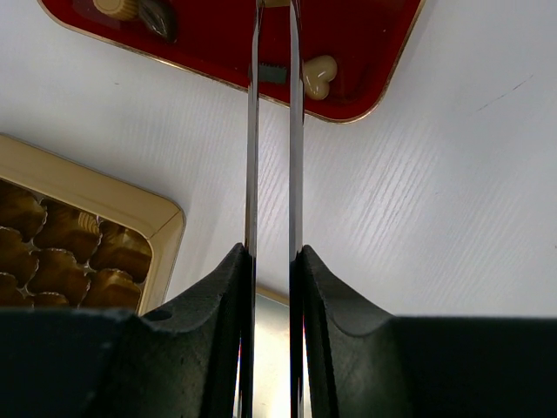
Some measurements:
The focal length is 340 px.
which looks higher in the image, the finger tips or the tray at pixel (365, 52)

In the image, the tray at pixel (365, 52) appears higher than the finger tips.

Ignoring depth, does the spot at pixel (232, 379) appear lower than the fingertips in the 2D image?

Yes.

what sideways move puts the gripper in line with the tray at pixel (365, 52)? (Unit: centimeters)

6 cm right.

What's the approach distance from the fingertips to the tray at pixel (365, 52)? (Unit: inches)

6 in or so.

